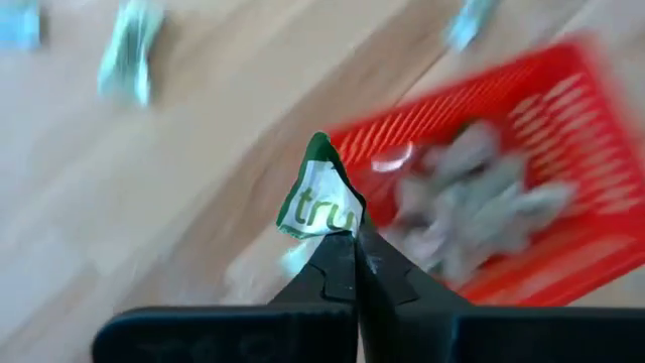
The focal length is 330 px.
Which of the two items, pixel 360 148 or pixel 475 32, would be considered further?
pixel 475 32

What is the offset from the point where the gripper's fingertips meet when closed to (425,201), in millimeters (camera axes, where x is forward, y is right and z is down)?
(82, 49, -9)

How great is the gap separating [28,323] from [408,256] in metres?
0.216

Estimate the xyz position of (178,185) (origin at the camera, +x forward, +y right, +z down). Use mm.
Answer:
(194, -87, 0)

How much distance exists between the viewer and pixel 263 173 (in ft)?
0.655

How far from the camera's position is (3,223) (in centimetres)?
18.3

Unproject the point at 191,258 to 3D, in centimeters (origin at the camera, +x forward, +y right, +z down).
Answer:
(19.0, -7.8, 4.3)

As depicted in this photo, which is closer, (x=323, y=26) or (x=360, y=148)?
(x=360, y=148)

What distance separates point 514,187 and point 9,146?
299 millimetres

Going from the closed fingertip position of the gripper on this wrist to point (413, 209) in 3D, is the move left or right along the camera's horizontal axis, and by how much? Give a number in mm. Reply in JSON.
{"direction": "right", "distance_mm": 42}

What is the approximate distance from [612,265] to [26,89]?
1.100 ft

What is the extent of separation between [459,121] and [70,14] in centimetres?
25.0

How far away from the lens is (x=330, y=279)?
0.222ft

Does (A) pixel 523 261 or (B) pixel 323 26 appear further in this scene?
(B) pixel 323 26

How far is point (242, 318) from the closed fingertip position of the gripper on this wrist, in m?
0.078

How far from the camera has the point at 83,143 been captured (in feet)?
0.631

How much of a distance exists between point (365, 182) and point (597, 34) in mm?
205

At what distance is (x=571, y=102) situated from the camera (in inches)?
7.59

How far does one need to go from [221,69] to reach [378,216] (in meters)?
0.134

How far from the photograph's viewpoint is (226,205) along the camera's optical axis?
0.642 ft

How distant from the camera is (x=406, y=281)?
68 mm

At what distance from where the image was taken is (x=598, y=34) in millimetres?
232

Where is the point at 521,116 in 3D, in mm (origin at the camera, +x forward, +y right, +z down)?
(211, 128, -45)

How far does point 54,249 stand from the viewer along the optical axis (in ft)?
0.604

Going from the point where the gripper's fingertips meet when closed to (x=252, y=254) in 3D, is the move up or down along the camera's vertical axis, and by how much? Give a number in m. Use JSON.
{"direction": "down", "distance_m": 0.022}
